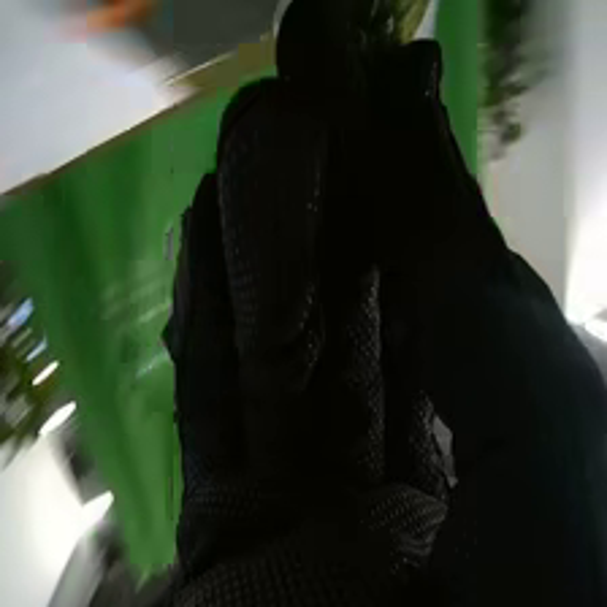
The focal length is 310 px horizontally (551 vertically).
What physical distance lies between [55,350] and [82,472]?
8.552ft

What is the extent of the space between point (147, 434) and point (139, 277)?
15.76 inches

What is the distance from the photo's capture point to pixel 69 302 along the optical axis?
120.9 centimetres

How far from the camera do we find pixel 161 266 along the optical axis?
1268 mm

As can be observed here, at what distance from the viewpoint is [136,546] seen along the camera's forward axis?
4.633 feet

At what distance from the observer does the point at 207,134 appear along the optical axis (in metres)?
1.25

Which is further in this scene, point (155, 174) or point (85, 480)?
point (85, 480)

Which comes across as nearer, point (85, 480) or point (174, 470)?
point (174, 470)

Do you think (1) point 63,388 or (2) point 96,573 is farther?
(2) point 96,573

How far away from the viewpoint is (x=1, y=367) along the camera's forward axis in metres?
2.35

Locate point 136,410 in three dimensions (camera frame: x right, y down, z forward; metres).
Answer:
(-0.740, 0.268, 1.328)

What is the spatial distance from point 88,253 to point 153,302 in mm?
257

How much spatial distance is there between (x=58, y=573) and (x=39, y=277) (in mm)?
2561

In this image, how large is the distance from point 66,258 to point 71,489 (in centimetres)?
270.9

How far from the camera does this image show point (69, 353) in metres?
1.24

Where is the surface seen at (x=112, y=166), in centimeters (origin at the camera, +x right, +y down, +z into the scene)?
(-74.9, -29.3, 117.3)

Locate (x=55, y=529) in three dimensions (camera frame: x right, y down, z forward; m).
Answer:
(-2.382, 1.221, 2.881)

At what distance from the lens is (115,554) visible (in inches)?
128.93

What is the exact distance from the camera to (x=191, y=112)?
1.22 meters

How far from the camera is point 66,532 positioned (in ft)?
9.81

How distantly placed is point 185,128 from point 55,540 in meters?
3.00
